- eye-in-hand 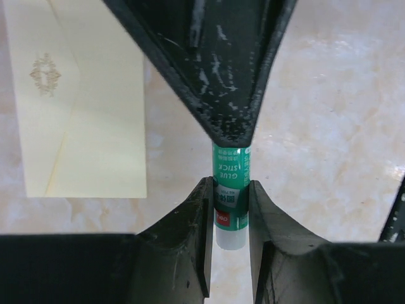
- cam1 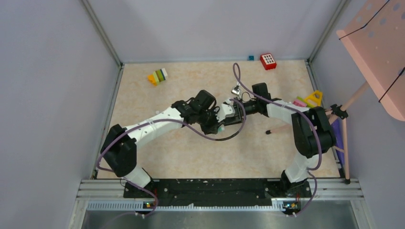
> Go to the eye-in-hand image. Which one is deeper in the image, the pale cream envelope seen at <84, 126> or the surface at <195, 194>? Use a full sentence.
For the surface at <195, 194> versus the pale cream envelope seen at <84, 126>, the deeper object is the pale cream envelope seen at <84, 126>.
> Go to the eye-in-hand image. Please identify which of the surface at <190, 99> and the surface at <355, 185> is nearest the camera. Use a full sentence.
Looking at the surface at <190, 99> and the surface at <355, 185>, the camera sits closer to the surface at <190, 99>.
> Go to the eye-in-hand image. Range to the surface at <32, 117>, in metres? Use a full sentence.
The z-distance from the camera to the surface at <32, 117> is 0.255 metres.
